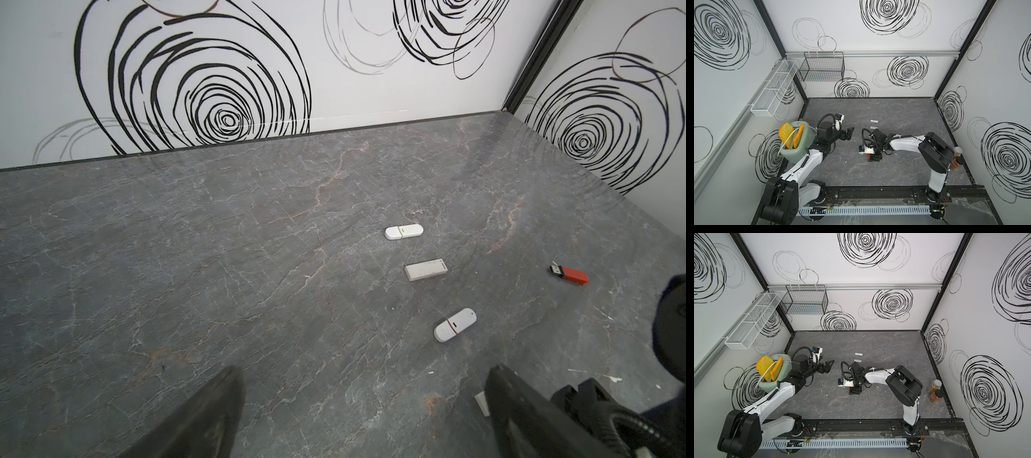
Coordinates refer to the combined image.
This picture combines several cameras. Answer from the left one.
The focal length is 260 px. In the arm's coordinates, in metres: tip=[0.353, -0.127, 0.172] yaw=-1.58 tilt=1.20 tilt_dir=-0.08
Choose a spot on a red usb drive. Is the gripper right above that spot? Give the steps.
Red usb drive: at (568, 273)
Where the gripper would land: (328, 432)
Error right in the image ≈ 0.334 m
Error up in the image ≈ 0.178 m
Image right, in the arm's axes = (cos(yaw), sin(yaw)) = (cos(-1.58), sin(-1.58)) = (-0.009, -1.000)
Image up, in the arm's axes = (-sin(yaw), cos(yaw)) = (1.000, -0.009)
Move = error right × image right + error up × image up = 0.334 × (-0.009, -1.000) + 0.178 × (1.000, -0.009) = (0.175, -0.336) m
New position = tip + move = (0.353, -0.127) + (0.175, -0.336) = (0.528, -0.463) m
Distance to move = √(0.175² + (-0.336)²) = 0.379 m
Lined up (within 0.02 m)? 0.379 ≥ 0.02, so no
